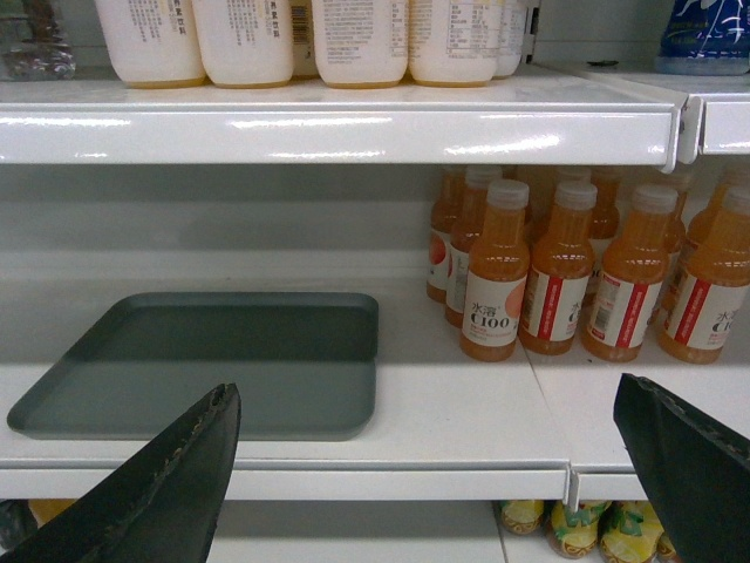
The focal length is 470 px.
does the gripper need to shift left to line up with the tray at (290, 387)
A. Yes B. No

A.

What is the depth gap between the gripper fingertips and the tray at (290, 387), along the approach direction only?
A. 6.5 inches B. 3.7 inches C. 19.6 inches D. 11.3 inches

D.

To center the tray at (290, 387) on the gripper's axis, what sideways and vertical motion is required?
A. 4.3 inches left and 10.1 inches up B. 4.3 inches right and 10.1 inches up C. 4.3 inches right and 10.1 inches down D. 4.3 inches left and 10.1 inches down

D.

